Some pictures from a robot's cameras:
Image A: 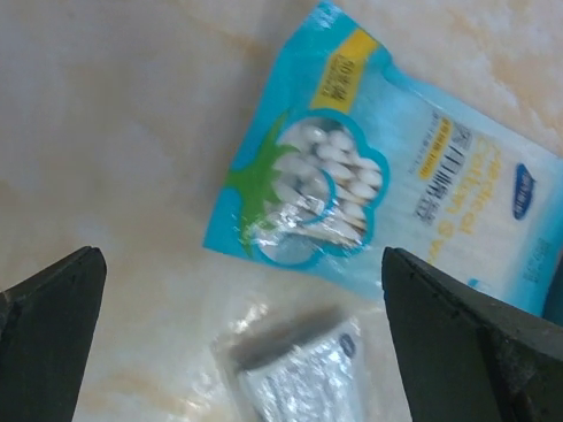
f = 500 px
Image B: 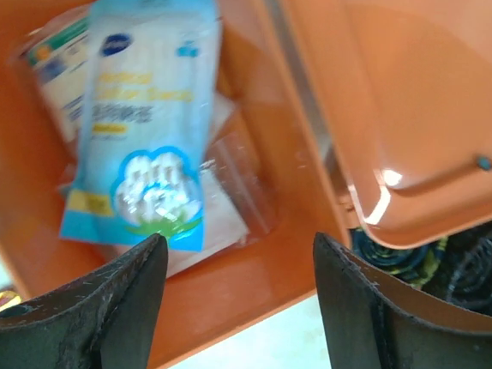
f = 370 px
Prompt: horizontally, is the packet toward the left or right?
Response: left

